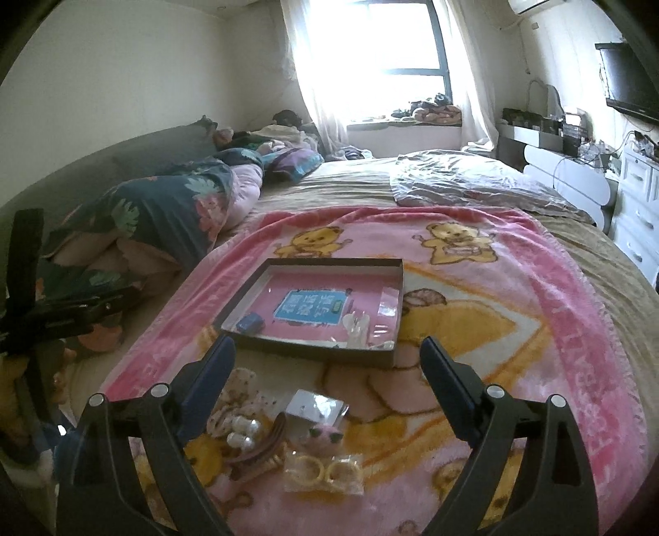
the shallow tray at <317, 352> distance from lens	33.8 cm
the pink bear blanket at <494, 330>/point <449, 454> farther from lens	the pink bear blanket at <494, 330>
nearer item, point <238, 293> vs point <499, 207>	point <238, 293>
